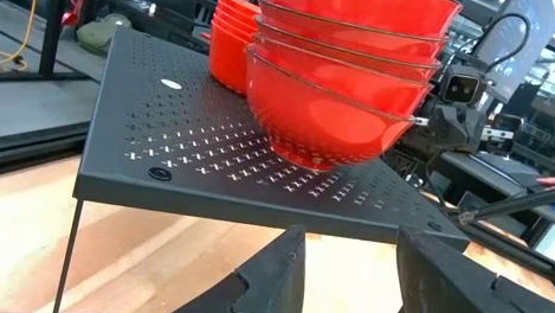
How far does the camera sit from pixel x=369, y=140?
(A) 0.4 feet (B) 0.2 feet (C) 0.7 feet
(C)
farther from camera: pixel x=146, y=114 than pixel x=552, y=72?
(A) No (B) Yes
(A)
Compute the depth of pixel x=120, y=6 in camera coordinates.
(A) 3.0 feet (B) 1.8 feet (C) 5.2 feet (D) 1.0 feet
(C)
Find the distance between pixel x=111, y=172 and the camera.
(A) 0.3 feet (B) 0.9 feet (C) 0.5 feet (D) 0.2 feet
(C)
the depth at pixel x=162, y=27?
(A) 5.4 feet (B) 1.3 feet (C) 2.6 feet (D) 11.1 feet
(A)
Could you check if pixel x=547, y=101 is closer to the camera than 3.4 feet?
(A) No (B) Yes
(A)
